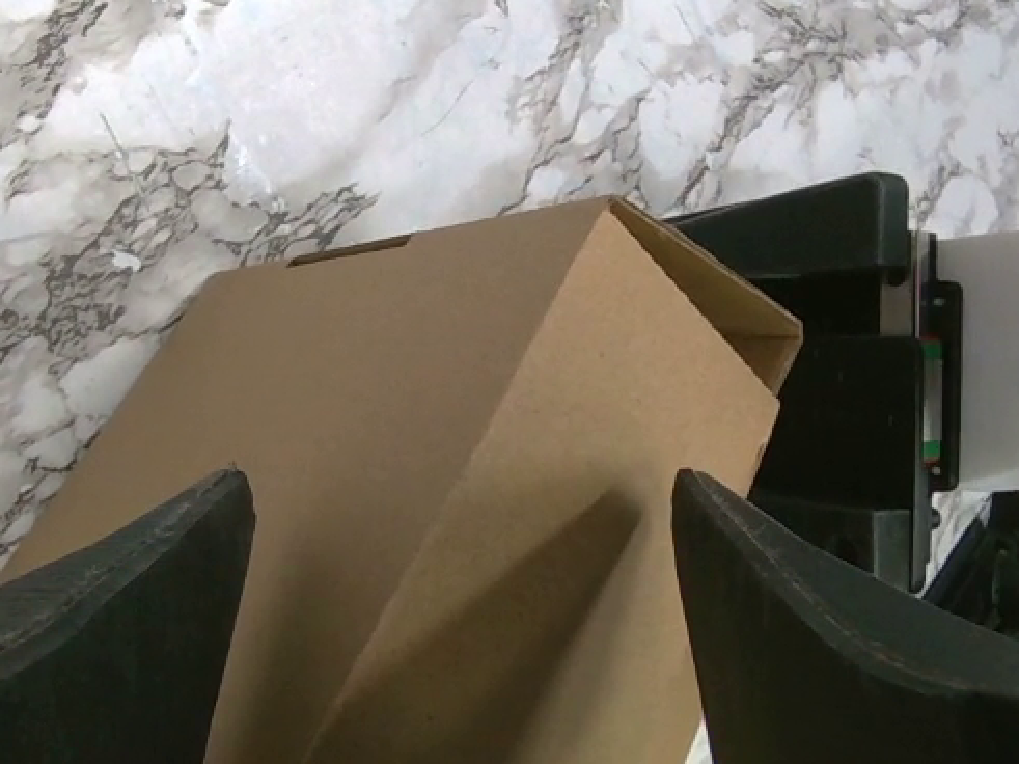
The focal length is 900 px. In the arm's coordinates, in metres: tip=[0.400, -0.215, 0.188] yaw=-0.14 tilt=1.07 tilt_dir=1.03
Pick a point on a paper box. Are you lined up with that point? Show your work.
Paper box: at (459, 385)
Where the gripper would land, going straight down: (458, 489)
Gap right in the image ≈ -0.005 m
Gap up in the image ≈ 0.016 m
Image right, in the arm's axes = (cos(yaw), sin(yaw)) = (cos(-0.14), sin(-0.14)) = (0.990, -0.140)
Image up, in the arm's axes = (-sin(yaw), cos(yaw)) = (0.140, 0.990)
Move = gap right * image right + gap up * image up = -0.005 * (0.990, -0.140) + 0.016 * (0.140, 0.990) = (-0.003, 0.017) m
New position = tip + move = (0.400, -0.215) + (-0.003, 0.017) = (0.397, -0.198) m
Length of the move = sqrt((-0.003)^2 + 0.017^2) = 0.017 m
Lined up (within 0.02 m)? 0.017 < 0.02, so yes
